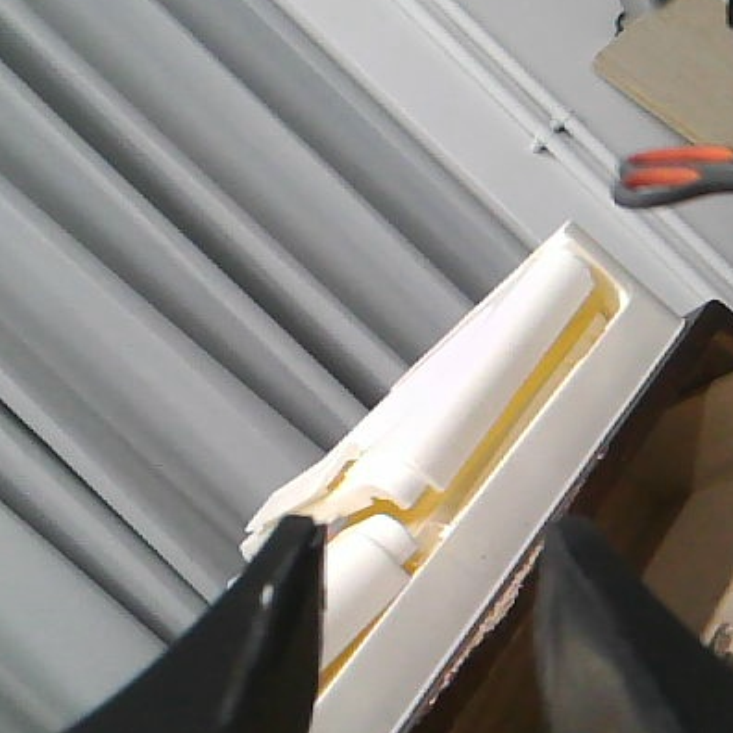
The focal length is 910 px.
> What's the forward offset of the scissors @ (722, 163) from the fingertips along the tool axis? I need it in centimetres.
approx. 38.9 centimetres
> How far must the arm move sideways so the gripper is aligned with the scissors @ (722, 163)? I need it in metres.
right by 0.162 metres
